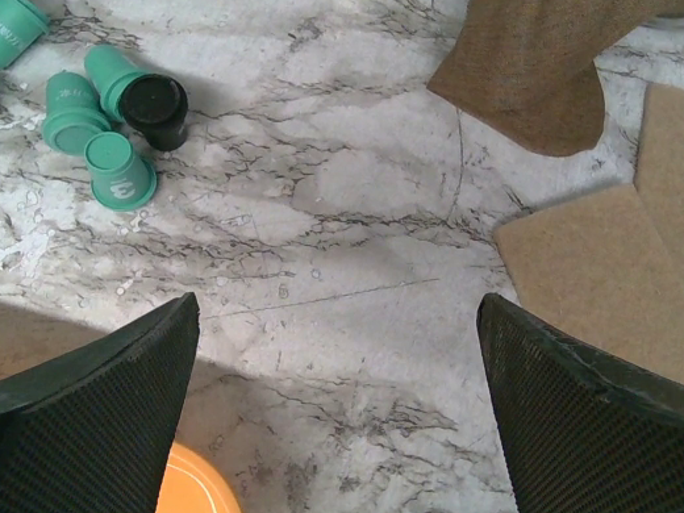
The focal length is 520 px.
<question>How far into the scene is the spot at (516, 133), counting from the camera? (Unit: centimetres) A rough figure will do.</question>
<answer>It's about 34 cm away.</answer>
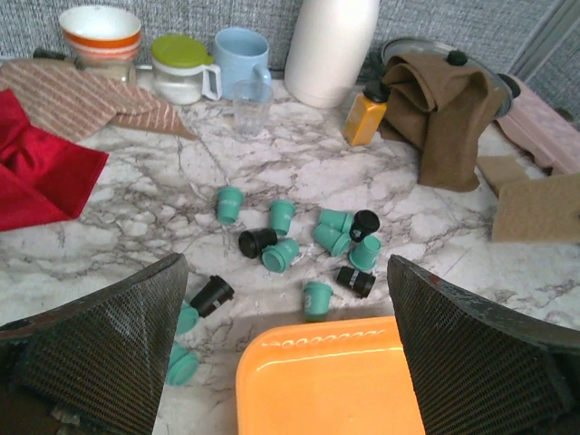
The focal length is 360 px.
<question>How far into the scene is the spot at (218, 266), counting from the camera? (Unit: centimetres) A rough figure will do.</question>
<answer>It's about 43 cm away.</answer>
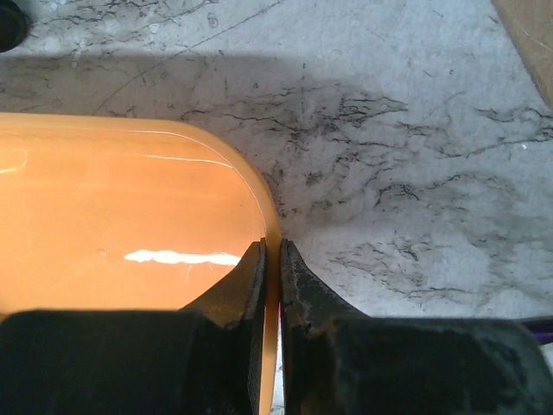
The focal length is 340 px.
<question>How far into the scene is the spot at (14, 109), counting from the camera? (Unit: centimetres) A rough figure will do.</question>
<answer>It's about 22 cm away.</answer>
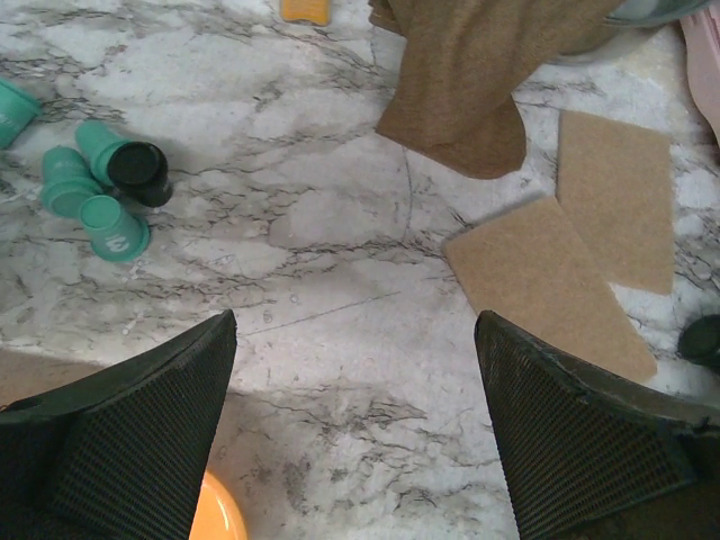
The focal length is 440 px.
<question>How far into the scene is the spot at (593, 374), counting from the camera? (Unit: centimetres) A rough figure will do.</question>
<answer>It's about 9 cm away.</answer>
